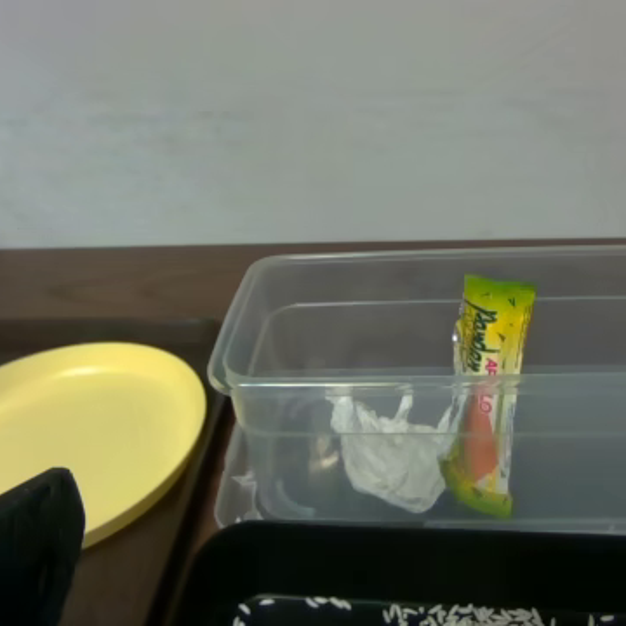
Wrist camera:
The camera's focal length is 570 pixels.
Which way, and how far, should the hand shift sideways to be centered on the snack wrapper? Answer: 0.085 metres to the right
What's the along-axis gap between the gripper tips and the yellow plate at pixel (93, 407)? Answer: 0.247 metres
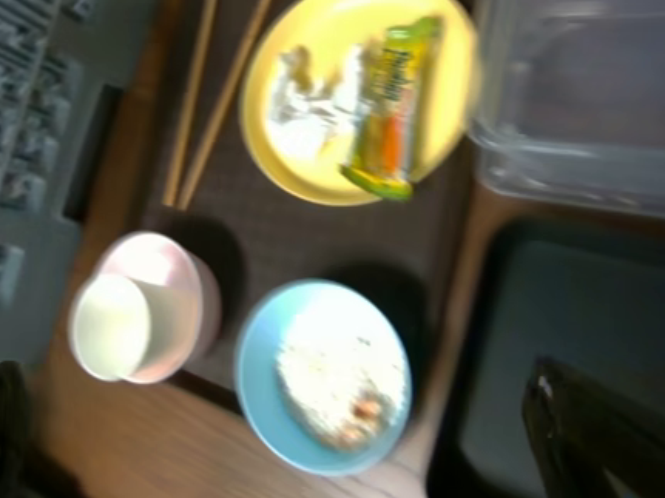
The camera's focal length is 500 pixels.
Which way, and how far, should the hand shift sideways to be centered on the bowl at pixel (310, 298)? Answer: 0.030 metres to the right
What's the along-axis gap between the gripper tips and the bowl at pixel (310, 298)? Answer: 0.233 metres
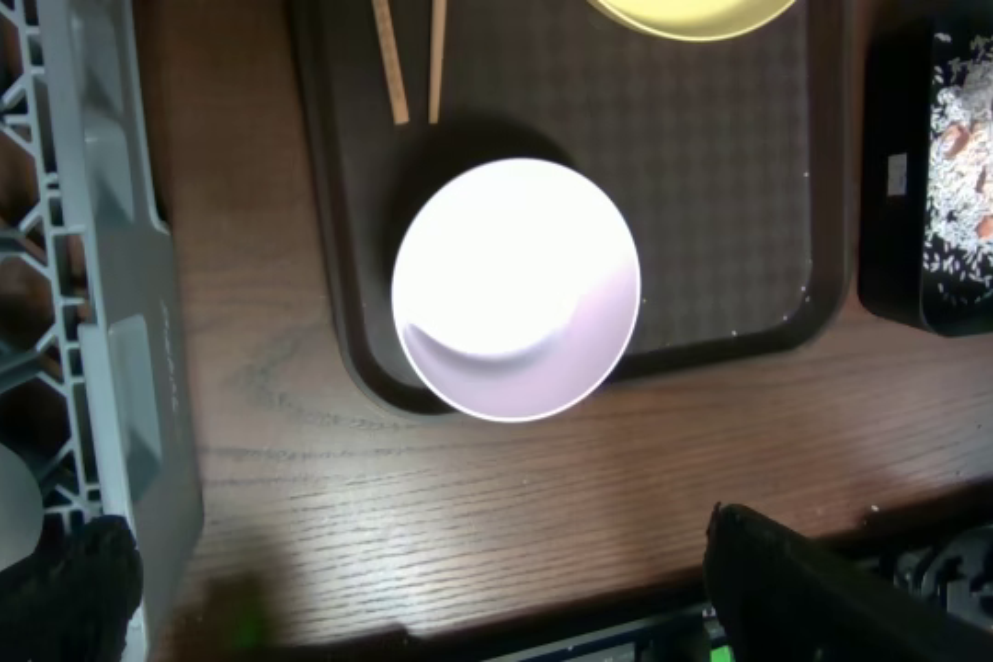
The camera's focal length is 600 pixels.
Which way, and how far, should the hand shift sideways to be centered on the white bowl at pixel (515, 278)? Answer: 0.055 metres to the right
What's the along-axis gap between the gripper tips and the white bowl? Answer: 0.223 metres
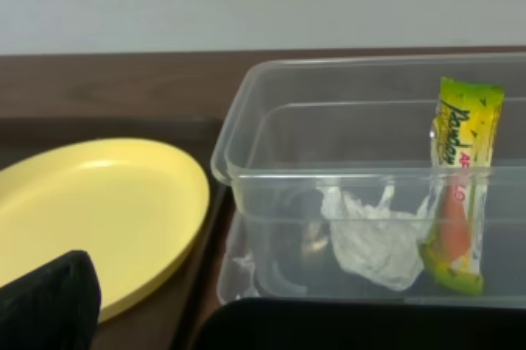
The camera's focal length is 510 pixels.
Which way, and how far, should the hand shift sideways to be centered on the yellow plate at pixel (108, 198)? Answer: 0.174 metres to the left
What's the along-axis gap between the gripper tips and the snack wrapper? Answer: 0.218 metres
